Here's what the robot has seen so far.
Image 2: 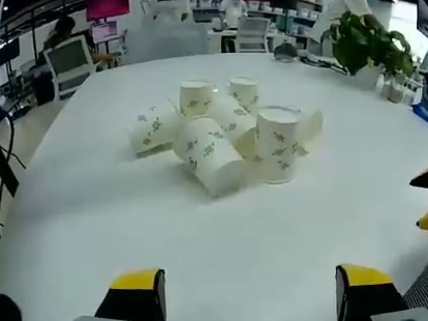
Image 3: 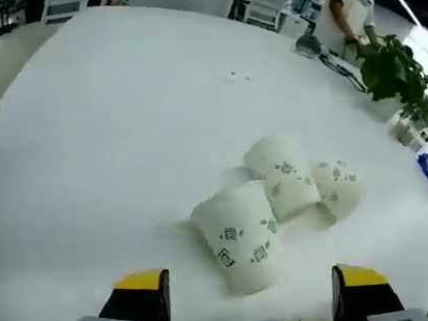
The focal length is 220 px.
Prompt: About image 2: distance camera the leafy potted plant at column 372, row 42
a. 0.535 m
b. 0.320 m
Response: a

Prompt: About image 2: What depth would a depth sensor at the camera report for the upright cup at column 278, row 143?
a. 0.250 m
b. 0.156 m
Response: a

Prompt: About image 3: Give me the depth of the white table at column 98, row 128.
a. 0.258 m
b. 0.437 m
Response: a

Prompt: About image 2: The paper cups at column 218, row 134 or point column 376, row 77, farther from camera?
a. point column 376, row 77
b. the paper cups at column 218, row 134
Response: a

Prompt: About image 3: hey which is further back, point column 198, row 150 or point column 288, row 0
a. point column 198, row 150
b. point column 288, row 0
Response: b

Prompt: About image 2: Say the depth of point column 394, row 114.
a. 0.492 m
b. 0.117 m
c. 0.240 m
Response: a

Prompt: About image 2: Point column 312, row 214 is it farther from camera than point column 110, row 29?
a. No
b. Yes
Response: a

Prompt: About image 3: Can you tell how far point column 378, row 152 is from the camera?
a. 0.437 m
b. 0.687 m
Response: a

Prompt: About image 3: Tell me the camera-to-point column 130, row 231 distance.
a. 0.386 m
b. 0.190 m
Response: b

